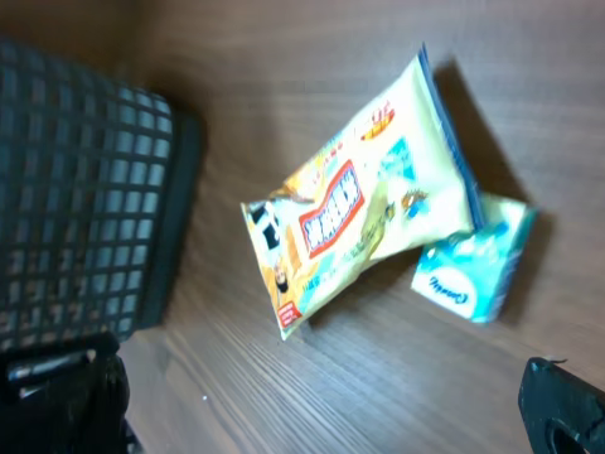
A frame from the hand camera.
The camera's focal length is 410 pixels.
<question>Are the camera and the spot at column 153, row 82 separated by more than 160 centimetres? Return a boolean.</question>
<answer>False</answer>
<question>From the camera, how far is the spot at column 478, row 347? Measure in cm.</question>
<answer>26.1 centimetres.</answer>
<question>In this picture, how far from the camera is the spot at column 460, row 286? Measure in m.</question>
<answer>0.244 metres.</answer>
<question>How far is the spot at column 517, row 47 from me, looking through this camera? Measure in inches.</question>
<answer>9.8 inches.</answer>
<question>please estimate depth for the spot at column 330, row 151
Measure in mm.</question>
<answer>318 millimetres.</answer>
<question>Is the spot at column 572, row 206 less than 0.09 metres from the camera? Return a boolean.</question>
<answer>False</answer>
